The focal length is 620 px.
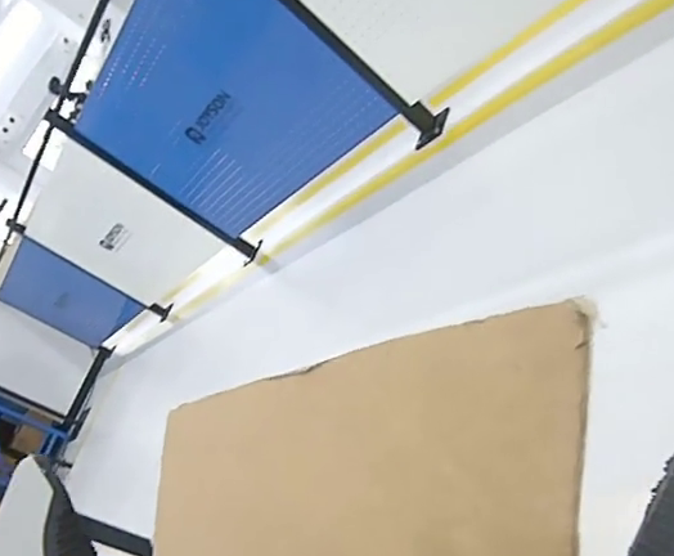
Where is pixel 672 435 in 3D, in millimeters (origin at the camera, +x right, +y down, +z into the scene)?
(523, 251, 913)

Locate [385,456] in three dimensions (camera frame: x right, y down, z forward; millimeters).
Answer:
(14, 61, 201)

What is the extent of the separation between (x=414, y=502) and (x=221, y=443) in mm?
158

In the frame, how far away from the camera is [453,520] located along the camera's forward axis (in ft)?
0.547

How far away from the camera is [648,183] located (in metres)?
1.316

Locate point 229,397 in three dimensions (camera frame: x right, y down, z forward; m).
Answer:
(-0.058, 0.065, 0.324)

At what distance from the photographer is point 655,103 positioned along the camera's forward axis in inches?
57.40

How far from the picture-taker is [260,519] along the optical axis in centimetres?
26.3

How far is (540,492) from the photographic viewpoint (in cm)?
14.5

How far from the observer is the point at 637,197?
1.312 metres

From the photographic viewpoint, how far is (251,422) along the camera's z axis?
0.960 feet

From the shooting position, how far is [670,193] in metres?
1.245

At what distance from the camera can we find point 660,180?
4.235 ft
